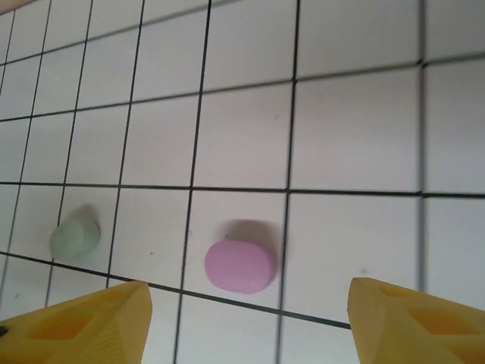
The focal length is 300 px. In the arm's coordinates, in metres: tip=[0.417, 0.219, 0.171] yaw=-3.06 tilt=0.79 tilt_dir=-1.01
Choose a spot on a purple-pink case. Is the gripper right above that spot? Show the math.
Purple-pink case: at (241, 265)
Going straight down, the gripper lands at: (334, 268)
Error right in the image ~ -0.067 m
Error up in the image ~ 0.003 m
Image right, in the arm's axes = (cos(yaw), sin(yaw)) = (cos(-3.06), sin(-3.06)) = (-0.997, -0.082)
Image up, in the arm's axes = (-sin(yaw), cos(yaw)) = (0.082, -0.997)
Move = error right * image right + error up * image up = -0.067 * (-0.997, -0.082) + 0.003 * (0.082, -0.997) = (0.067, 0.003) m
Target = tip + move = (0.417, 0.219) + (0.067, 0.003) = (0.484, 0.222) m
Distance to move = sqrt(0.067**2 + 0.003**2) = 0.067 m
Lined up (within 0.02 m)? 0.067 >= 0.02, so no
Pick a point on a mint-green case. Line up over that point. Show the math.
Mint-green case: at (74, 237)
Going straight down, the gripper lands at: (334, 268)
Error right in the image ~ -0.268 m
Error up in the image ~ 0.032 m
Image right, in the arm's axes = (cos(yaw), sin(yaw)) = (cos(-3.06), sin(-3.06)) = (-0.997, -0.082)
Image up, in the arm's axes = (-sin(yaw), cos(yaw)) = (0.082, -0.997)
Move = error right * image right + error up * image up = -0.268 * (-0.997, -0.082) + 0.032 * (0.082, -0.997) = (0.270, -0.010) m
Target = tip + move = (0.417, 0.219) + (0.270, -0.010) = (0.687, 0.209) m
Distance to move = sqrt(0.270**2 + (-0.010)**2) = 0.270 m
Lined up before the move (within 0.02 m)? 0.270 >= 0.02, so no
